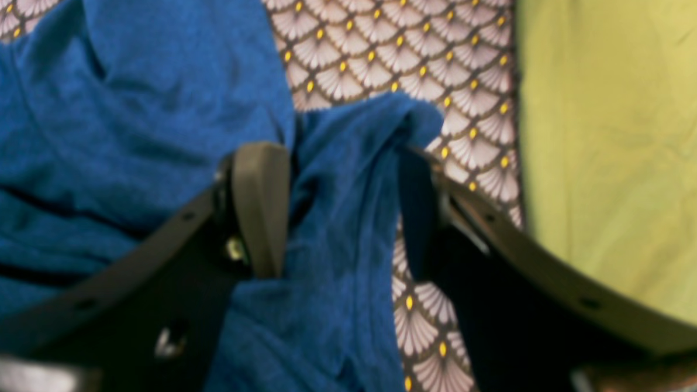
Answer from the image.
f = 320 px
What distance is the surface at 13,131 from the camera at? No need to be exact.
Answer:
approximately 164 millimetres
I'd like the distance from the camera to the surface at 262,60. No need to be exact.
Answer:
approximately 206 millimetres
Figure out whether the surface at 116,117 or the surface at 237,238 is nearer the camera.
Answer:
the surface at 237,238
